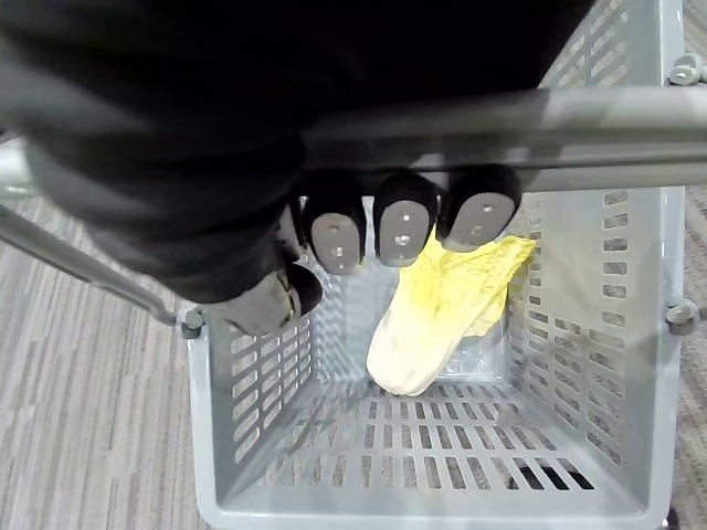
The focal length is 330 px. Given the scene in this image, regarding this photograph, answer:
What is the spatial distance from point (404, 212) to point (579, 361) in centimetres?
22.8

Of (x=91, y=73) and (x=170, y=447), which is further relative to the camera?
(x=170, y=447)

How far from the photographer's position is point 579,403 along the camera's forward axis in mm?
233

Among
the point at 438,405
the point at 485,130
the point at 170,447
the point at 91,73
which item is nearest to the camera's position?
the point at 91,73

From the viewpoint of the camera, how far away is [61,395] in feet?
2.727

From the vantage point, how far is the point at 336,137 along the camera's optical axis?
2.88 inches

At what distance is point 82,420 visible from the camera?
2.566 ft

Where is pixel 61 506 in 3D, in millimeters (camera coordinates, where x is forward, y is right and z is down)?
(709, -615, 496)

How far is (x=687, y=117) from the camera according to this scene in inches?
2.56

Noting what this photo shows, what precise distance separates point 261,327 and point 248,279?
3.1 centimetres

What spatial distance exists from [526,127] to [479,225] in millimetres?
27

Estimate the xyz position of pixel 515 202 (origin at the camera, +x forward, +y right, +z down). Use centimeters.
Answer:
(8.0, 4.1, -1.8)

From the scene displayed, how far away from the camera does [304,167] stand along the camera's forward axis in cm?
8.0

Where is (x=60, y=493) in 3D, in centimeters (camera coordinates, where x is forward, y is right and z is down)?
(72.0, -62.6, 47.4)

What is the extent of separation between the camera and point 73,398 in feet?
2.680

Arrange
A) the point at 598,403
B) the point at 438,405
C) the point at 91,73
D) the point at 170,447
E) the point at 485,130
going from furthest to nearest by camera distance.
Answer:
the point at 170,447 → the point at 438,405 → the point at 598,403 → the point at 485,130 → the point at 91,73

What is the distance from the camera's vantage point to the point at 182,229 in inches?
2.20

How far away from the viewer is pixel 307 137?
0.242 ft

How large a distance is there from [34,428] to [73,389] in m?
0.129

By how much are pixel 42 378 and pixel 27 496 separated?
0.913 ft

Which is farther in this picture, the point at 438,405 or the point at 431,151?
the point at 438,405

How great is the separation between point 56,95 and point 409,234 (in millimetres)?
72
